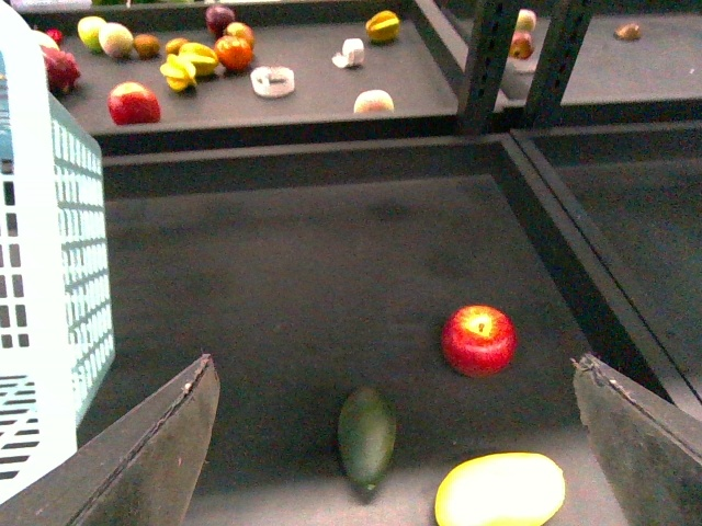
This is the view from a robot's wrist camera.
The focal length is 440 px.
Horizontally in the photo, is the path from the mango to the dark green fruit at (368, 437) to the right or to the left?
left
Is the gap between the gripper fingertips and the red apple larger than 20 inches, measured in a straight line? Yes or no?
no
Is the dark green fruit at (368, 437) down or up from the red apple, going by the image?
down
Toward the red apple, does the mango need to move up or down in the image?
up
